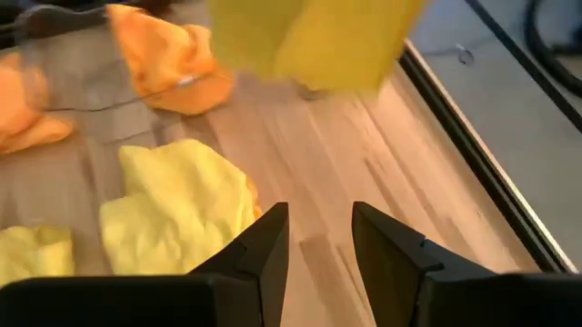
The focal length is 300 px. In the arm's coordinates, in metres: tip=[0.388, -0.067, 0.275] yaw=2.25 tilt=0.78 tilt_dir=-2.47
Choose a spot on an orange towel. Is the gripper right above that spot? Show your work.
Orange towel: at (168, 55)
Going straight down, the gripper lands at: (303, 271)
Error right in the picture: about -0.179 m
Error up in the picture: about 0.262 m
Picture right, in the arm's axes = (cos(yaw), sin(yaw)) = (cos(2.25), sin(2.25)) = (-0.628, 0.778)
Picture up, in the arm's axes = (-sin(yaw), cos(yaw)) = (-0.778, -0.628)
Move = error right * picture right + error up * picture up = -0.179 * (-0.628, 0.778) + 0.262 * (-0.778, -0.628) = (-0.091, -0.304) m
Target = tip + move = (0.388, -0.067) + (-0.091, -0.304) = (0.297, -0.371) m
Distance to move = sqrt((-0.091)^2 + (-0.304)^2) = 0.317 m
Lined up (within 0.02 m)? 0.317 >= 0.02, so no
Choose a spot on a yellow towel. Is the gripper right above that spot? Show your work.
Yellow towel: at (186, 209)
Going straight down, the gripper lands at: (303, 271)
Error right in the picture: about -0.136 m
Error up in the picture: about 0.064 m
Picture right, in the arm's axes = (cos(yaw), sin(yaw)) = (cos(2.25), sin(2.25)) = (-0.628, 0.778)
Picture up, in the arm's axes = (-sin(yaw), cos(yaw)) = (-0.778, -0.628)
Move = error right * picture right + error up * picture up = -0.136 * (-0.628, 0.778) + 0.064 * (-0.778, -0.628) = (0.036, -0.146) m
Target = tip + move = (0.388, -0.067) + (0.036, -0.146) = (0.424, -0.213) m
Distance to move = sqrt(0.036^2 + (-0.146)^2) = 0.150 m
Lined up (within 0.02 m)? 0.150 >= 0.02, so no
